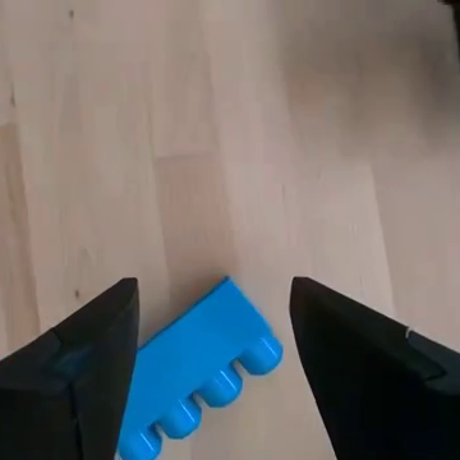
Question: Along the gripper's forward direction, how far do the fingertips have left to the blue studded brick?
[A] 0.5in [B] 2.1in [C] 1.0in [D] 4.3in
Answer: D

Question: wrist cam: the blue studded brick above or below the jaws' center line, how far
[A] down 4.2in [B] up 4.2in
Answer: A

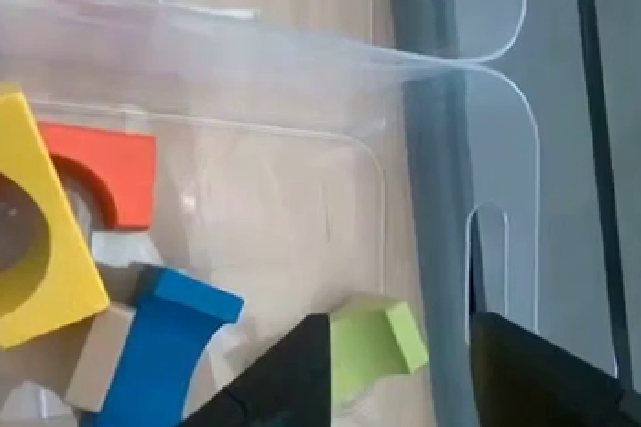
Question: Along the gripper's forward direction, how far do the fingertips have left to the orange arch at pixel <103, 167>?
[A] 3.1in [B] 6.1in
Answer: A

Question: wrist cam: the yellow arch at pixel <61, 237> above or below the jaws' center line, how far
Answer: Up 0.2in

